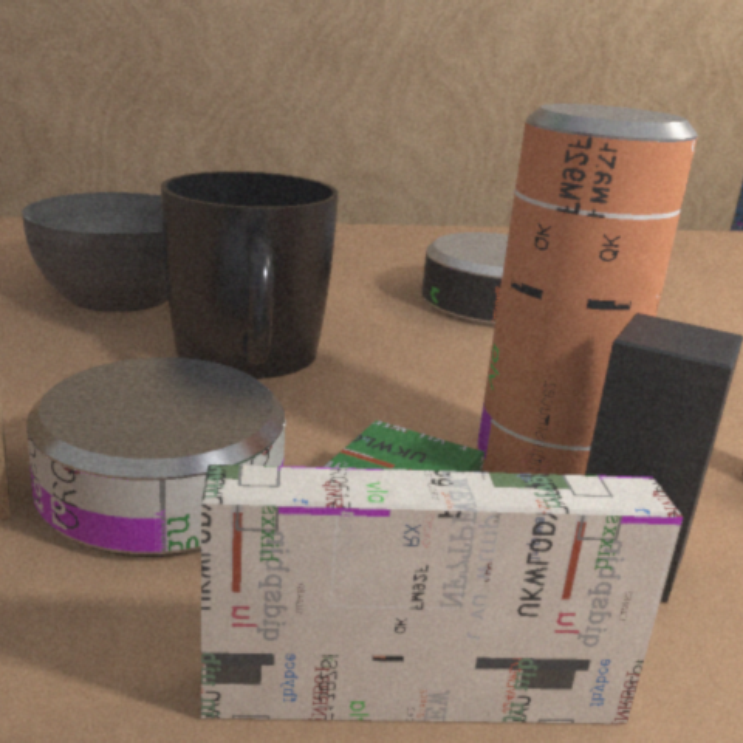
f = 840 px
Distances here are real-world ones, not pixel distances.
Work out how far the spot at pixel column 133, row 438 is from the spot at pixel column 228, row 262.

12.4 centimetres

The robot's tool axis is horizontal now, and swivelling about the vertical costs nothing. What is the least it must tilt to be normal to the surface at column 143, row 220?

11°

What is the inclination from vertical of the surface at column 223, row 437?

90°

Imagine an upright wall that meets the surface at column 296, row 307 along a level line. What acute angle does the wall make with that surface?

5°

